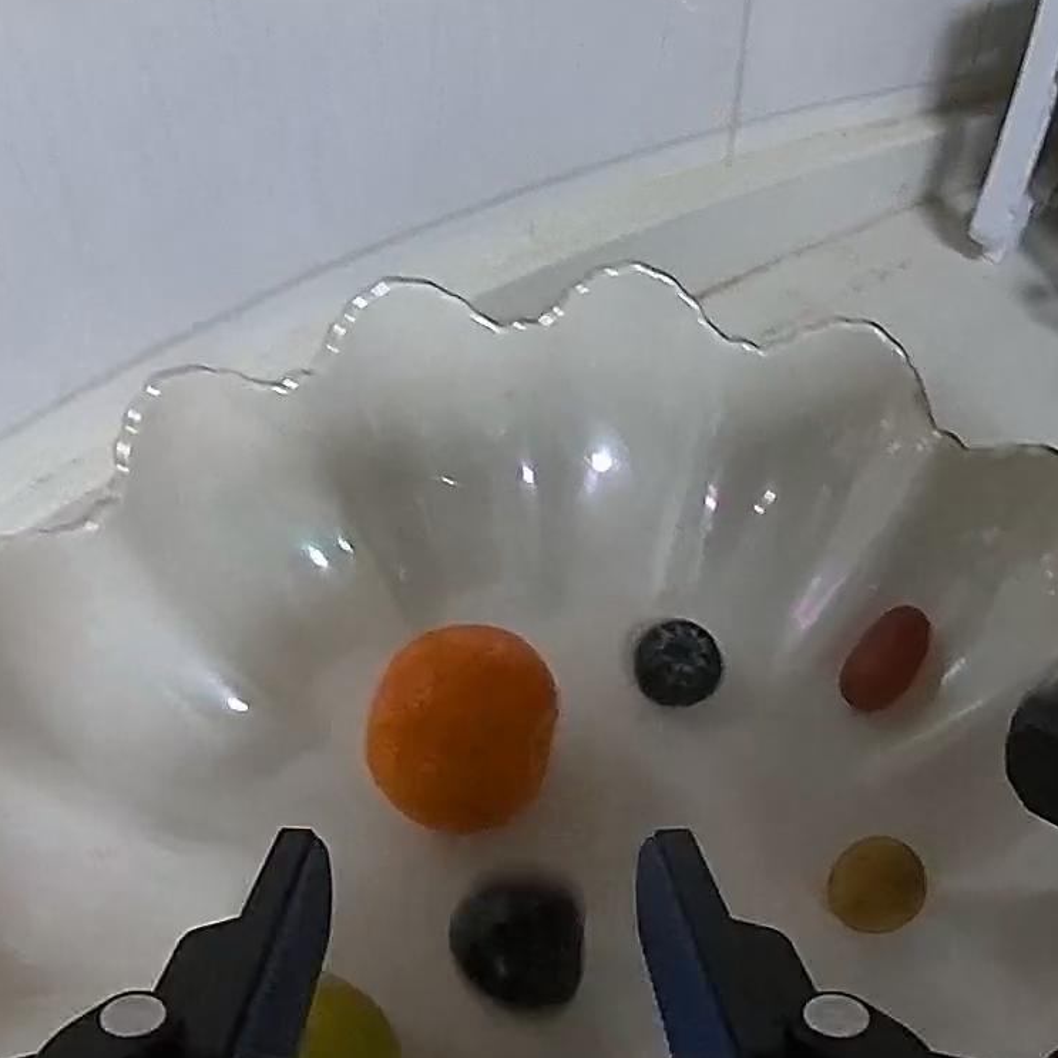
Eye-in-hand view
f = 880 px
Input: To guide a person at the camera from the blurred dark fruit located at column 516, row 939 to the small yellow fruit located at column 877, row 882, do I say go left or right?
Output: Right
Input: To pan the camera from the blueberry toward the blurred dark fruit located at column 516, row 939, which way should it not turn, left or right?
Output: Right
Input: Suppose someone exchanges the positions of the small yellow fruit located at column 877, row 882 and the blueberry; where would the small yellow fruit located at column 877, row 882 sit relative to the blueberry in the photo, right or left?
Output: Left
